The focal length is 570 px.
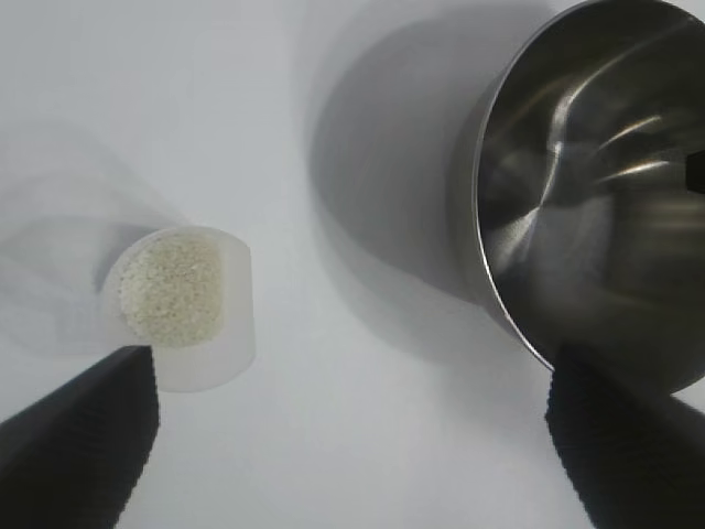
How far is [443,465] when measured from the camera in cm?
37.8

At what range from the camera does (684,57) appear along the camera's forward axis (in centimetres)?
32.1

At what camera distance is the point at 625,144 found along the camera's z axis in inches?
14.65

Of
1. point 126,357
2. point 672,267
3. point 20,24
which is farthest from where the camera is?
point 672,267

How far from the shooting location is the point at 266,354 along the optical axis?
33.5cm

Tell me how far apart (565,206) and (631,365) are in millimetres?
112

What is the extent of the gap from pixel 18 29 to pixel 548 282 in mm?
335

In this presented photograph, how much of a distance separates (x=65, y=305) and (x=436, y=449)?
0.24 meters

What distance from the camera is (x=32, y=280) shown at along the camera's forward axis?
0.29 metres

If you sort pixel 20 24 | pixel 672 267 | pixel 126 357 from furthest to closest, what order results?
1. pixel 672 267
2. pixel 20 24
3. pixel 126 357

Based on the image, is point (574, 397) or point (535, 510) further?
point (535, 510)

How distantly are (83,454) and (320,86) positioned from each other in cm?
28.3

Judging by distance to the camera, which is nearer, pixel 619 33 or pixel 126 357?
pixel 126 357

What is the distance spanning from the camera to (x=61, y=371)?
298 millimetres

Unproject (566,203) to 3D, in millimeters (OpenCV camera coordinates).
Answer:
(139, -31, 384)

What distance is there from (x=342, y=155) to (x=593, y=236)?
17.9cm

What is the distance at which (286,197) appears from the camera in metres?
0.34

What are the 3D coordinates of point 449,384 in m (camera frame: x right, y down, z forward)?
(0.060, 0.089, 0.379)

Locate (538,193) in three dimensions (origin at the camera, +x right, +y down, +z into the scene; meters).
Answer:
(0.118, -0.038, 0.379)

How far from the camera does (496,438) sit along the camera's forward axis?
39.1 centimetres

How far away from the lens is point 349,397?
0.35 meters

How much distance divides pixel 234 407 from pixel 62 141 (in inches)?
6.72

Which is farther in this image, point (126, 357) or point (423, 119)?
point (423, 119)
